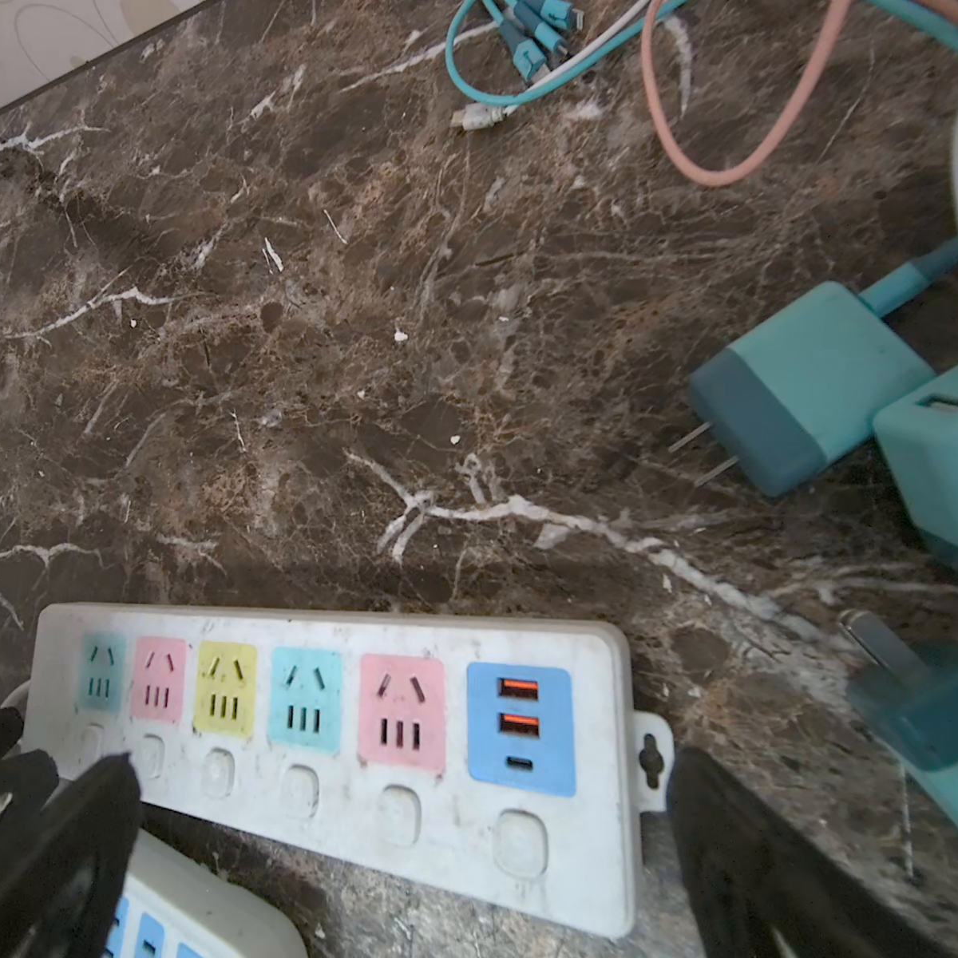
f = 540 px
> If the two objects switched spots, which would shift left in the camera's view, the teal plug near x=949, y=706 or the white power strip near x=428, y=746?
the teal plug
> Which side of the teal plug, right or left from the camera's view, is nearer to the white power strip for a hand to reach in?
left
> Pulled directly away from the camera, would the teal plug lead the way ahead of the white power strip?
no
